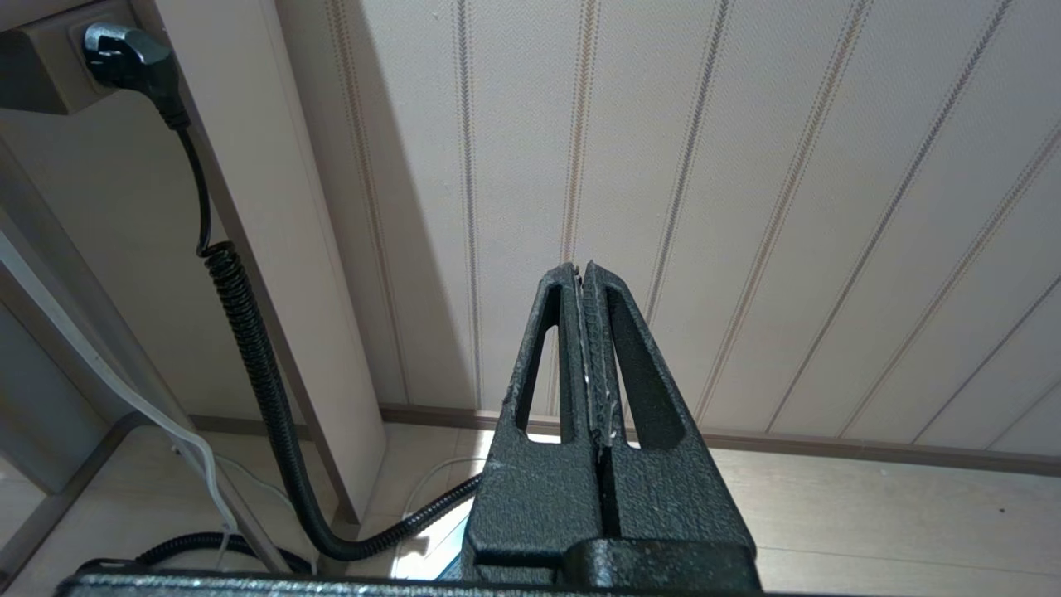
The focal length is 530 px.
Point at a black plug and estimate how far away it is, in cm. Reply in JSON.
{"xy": [130, 60], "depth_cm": 30.6}
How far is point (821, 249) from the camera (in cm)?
65.6
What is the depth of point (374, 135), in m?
0.603
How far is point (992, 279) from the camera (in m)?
0.674
